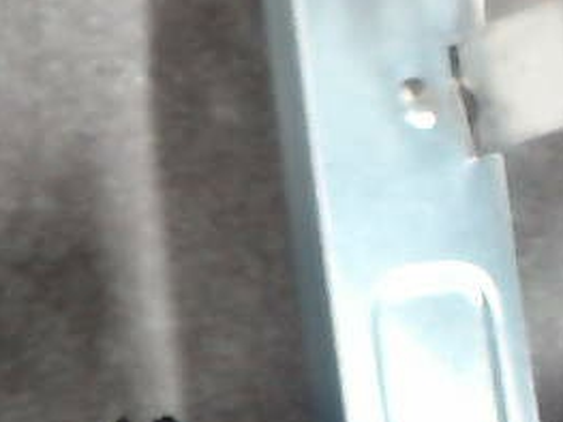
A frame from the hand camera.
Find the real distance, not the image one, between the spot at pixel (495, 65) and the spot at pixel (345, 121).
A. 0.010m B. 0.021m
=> B
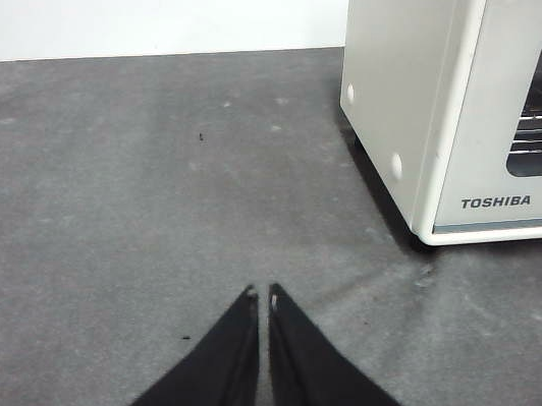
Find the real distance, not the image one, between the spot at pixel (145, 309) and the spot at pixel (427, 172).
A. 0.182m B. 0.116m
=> A
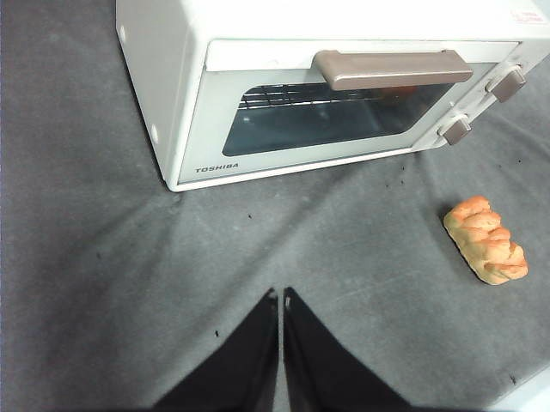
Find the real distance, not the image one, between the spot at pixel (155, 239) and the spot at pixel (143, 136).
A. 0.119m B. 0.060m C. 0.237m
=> A
